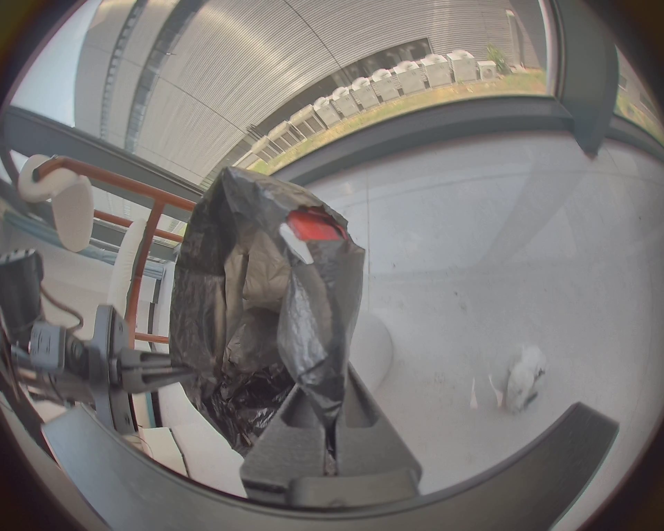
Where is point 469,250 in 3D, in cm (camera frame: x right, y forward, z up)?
(26.7, 29.3, 3.1)

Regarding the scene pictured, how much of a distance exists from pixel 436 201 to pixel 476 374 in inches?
14.01

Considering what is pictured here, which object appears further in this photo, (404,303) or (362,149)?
(362,149)

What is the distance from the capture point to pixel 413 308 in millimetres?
331

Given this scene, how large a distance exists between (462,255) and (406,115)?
390mm

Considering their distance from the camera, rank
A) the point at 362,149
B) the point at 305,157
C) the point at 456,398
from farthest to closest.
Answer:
the point at 305,157, the point at 362,149, the point at 456,398

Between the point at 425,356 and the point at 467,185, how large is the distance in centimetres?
36.7

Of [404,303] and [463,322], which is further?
[404,303]

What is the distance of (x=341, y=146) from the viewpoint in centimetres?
47.1

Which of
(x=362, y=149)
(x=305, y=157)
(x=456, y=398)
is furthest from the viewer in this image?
(x=305, y=157)

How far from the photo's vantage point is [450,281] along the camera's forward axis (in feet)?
0.994

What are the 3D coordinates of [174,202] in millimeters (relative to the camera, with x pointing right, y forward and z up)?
(-364, 325, 148)

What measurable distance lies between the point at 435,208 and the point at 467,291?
18.5 cm

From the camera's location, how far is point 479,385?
8.90 inches

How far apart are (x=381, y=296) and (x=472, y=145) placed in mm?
432

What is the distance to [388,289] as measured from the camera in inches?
14.48

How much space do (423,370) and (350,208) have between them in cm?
41.2

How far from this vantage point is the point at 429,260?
1.095 feet

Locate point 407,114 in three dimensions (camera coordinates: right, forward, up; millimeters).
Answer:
(206, 368, 405)

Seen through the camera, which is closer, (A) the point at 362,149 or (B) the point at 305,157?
(A) the point at 362,149

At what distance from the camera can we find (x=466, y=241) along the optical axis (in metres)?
0.300

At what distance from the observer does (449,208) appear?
1.076ft

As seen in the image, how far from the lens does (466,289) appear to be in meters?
0.284
